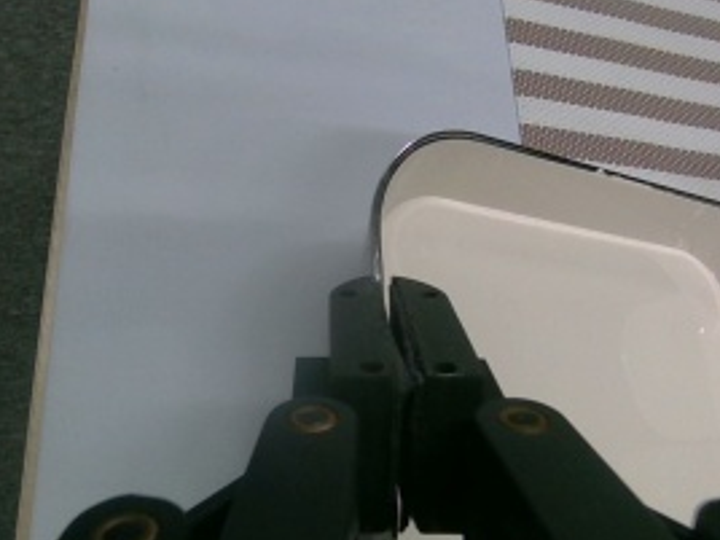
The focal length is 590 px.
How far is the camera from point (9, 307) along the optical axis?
712mm

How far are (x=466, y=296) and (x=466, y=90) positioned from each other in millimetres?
74

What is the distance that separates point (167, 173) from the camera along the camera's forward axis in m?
0.158

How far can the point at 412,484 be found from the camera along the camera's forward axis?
82mm

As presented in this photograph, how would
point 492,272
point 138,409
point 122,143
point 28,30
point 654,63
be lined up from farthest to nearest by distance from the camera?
point 28,30 → point 654,63 → point 492,272 → point 122,143 → point 138,409

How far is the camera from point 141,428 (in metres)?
0.135

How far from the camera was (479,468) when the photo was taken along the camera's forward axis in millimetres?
72

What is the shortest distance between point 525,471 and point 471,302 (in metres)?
0.113

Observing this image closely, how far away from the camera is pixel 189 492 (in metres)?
0.134

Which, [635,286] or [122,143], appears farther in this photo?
[635,286]

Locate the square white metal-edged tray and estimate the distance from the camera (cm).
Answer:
(589,291), 18.9 cm

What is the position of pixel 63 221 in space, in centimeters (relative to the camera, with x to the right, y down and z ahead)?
(-7.5, -1.2, 14.4)

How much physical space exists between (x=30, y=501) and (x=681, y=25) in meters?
0.286

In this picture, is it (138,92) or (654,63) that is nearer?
(138,92)

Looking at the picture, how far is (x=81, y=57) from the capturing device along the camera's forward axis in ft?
0.527

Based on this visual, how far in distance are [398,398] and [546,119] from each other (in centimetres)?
15.7

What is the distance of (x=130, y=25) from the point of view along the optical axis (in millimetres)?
169

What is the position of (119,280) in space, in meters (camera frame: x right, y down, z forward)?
(-0.061, 0.003, 0.144)
